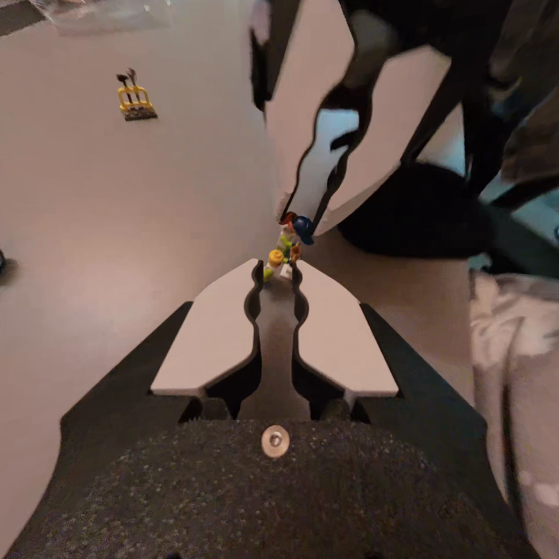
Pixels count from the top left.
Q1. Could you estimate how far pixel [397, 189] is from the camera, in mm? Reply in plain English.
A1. I'd estimate 247mm.

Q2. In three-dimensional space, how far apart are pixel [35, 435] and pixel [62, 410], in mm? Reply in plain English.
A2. Close to 15mm.

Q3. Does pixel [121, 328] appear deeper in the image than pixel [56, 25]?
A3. no

